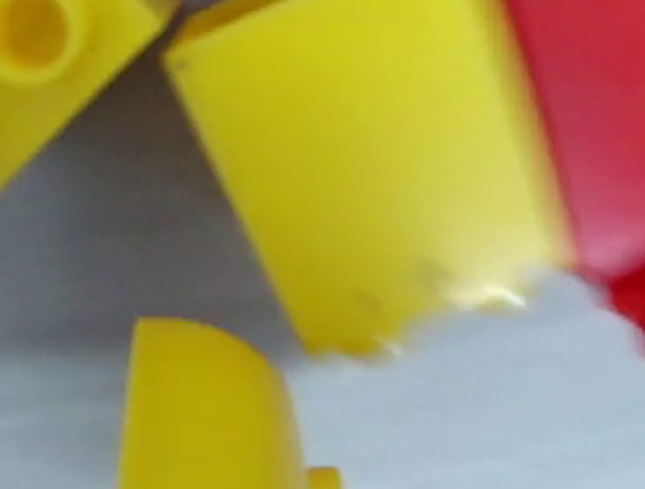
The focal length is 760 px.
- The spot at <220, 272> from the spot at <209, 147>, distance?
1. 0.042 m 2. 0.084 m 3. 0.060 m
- 1
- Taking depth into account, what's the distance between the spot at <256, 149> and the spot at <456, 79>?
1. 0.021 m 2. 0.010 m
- 1
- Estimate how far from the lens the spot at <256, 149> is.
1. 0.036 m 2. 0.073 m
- 2
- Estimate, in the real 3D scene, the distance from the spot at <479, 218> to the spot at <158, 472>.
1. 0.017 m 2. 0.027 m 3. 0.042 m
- 3
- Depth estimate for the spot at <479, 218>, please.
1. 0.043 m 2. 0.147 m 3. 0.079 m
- 3
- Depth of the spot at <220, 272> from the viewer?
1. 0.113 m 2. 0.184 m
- 1
